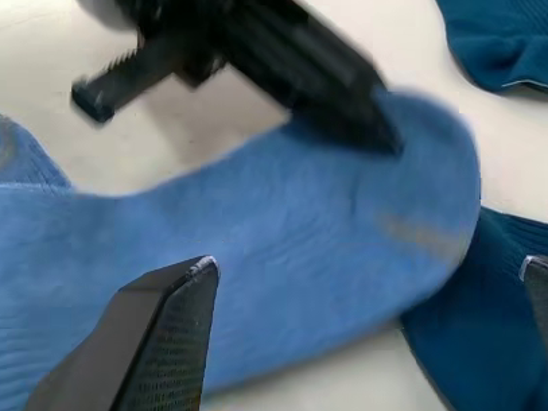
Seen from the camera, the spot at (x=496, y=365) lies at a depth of 6 in.
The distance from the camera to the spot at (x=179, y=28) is 7 in.
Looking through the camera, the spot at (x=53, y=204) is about 7 in away.
